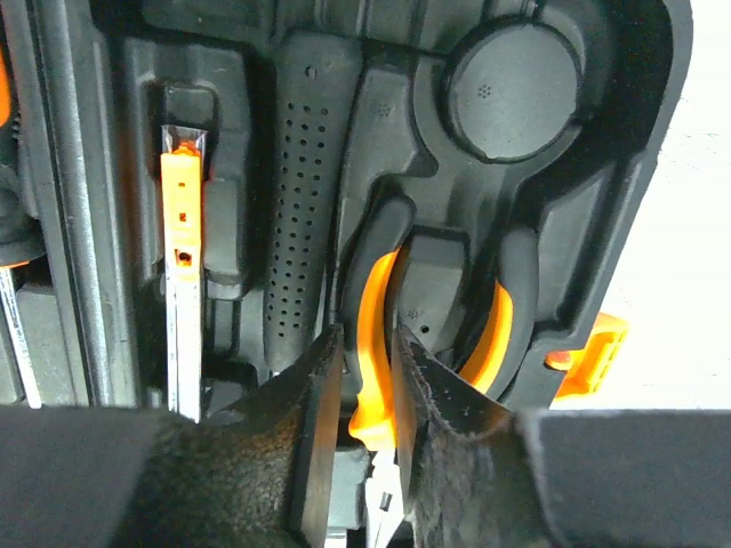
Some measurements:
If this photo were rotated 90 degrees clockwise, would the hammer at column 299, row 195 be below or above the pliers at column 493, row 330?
above
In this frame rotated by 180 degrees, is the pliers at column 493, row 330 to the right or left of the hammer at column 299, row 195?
left
